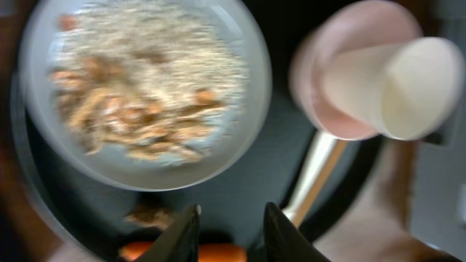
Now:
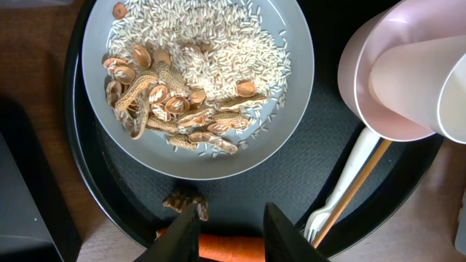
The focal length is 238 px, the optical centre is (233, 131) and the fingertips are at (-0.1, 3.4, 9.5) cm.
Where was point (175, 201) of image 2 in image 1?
[141, 214]
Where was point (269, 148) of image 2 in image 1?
[233, 153]
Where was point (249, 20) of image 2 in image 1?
[205, 30]
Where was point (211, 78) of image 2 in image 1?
[169, 88]
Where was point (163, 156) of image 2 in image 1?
[123, 169]
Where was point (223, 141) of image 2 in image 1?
[186, 150]
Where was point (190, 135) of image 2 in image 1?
[150, 146]
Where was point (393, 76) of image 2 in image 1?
[340, 78]
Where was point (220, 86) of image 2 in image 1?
[179, 95]
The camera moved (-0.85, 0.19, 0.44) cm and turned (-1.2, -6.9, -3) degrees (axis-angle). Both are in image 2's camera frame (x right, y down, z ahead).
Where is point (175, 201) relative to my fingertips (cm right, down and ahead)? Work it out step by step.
Same point in image 1: (141, 214)
Lens distortion: small
Without the rotation = (141, 214) rotated by (1.2, 6.9, 3) degrees = (169, 201)
Parallax in x = 169 − 175 = -6 px, too small to triangulate
Depth by eye ≈ 22.4 cm
Right of the camera = (x − centre x) × depth ÷ focal length = (175 − 233) × 22.4 ÷ 238 = -5.5 cm
Down from the camera = (y − centre y) × depth ÷ focal length = (201 − 131) × 22.4 ÷ 238 = 6.6 cm
From the fingertips = (right, down, depth) − fingertips = (-5.5, 6.6, 22.4) − (-0.1, 3.4, 9.5) = (-5.4, 3.2, 12.9) cm
Between the fingers? no
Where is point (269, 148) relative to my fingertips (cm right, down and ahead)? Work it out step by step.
Same point in image 1: (233, 153)
Lens distortion: small
Without the rotation = (233, 153) rotated by (1.2, 6.9, 3) degrees = (261, 149)
Parallax in x = 261 − 269 = -8 px, too small to triangulate
Depth by eye ≈ 22.8 cm
Right of the camera = (x − centre x) × depth ÷ focal length = (269 − 233) × 22.8 ÷ 238 = 3.4 cm
Down from the camera = (y − centre y) × depth ÷ focal length = (148 − 131) × 22.8 ÷ 238 = 1.6 cm
From the fingertips = (right, down, depth) − fingertips = (3.4, 1.6, 22.8) − (-0.1, 3.4, 9.5) = (3.5, -1.8, 13.3) cm
Between the fingers? no
